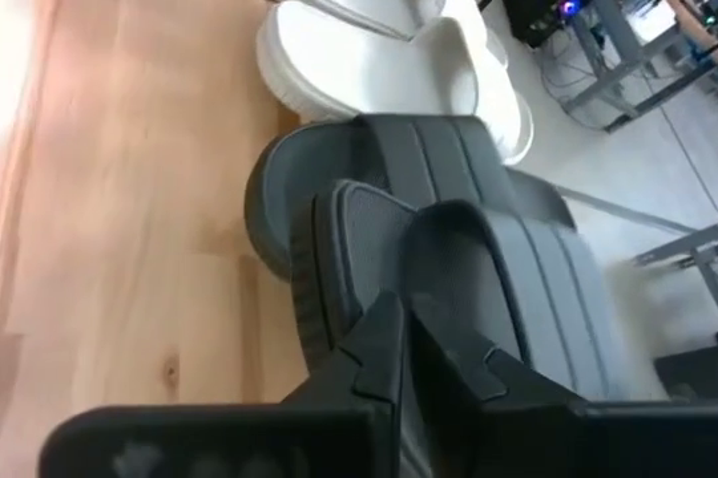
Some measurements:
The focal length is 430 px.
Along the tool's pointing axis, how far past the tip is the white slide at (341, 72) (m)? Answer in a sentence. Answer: The remaining forward travel before the fingers are even with the white slide at (341, 72) is 0.190 m.
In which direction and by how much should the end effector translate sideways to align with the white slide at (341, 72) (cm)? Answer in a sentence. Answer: Compared with the fingertips, the white slide at (341, 72) sits off to the side by 3.1 cm to the left.
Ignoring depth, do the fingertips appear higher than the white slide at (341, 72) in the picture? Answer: No.
